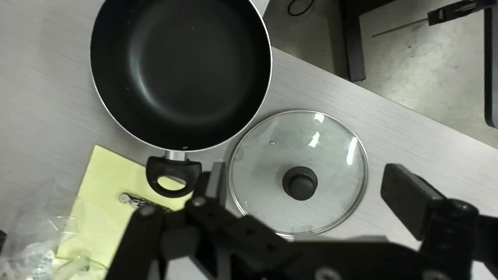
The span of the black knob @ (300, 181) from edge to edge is 2.2 inches.
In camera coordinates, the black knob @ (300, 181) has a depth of 18.1 inches.
